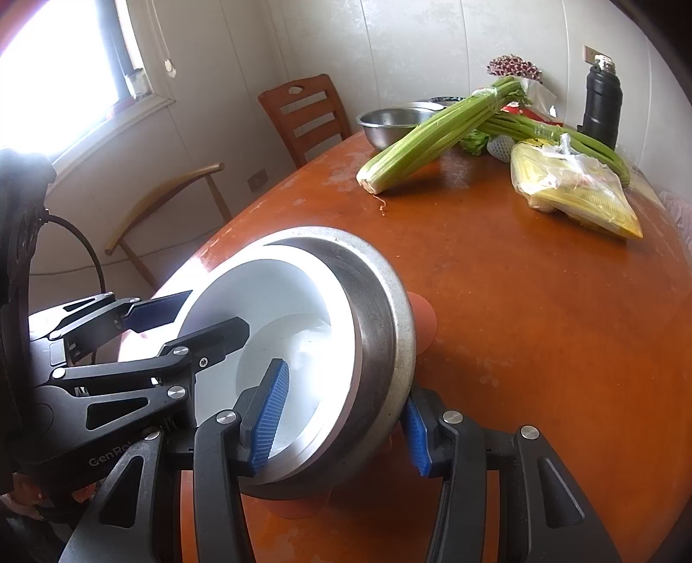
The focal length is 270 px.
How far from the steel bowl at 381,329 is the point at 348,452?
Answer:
5.0 cm.
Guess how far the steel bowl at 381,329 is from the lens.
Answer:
10.5 cm.
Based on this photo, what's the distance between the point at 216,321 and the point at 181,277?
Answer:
22.2 cm.
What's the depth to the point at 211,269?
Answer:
30.1 cm.
